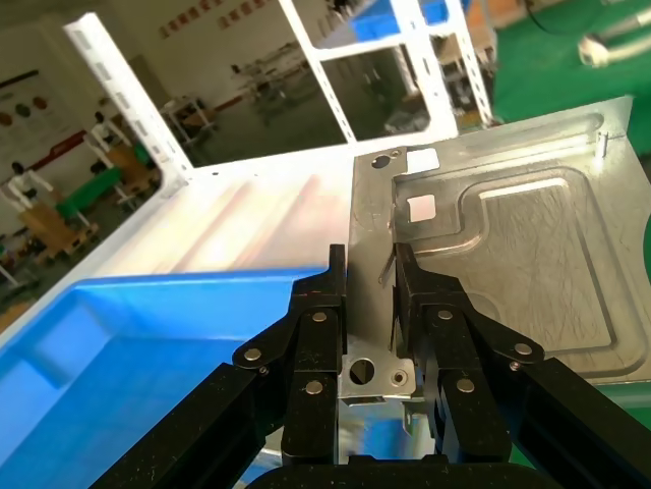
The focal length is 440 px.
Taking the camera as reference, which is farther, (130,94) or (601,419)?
(130,94)

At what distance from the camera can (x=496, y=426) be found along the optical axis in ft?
0.26

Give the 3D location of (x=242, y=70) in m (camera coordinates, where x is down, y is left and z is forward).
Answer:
(-1.853, 0.882, 4.767)

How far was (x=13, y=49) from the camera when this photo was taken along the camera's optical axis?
4.82 metres

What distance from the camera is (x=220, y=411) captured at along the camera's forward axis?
3.44 inches

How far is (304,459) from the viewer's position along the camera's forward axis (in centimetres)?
7.7

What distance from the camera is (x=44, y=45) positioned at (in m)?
5.06

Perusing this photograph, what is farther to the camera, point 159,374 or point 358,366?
point 159,374

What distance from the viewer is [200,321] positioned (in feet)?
1.16

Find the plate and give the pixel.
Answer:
(530, 264)

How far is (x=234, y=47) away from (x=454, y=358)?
16.748 feet

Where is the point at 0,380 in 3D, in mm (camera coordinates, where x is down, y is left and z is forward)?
(100, 239, 330)

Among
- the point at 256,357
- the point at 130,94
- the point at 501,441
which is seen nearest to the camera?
the point at 501,441

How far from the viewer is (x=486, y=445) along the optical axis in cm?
7.6

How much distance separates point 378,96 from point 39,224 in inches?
123.87

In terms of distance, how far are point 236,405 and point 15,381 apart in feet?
1.10

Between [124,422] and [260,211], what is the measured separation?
28.4 cm

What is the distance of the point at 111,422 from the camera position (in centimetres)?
32.8
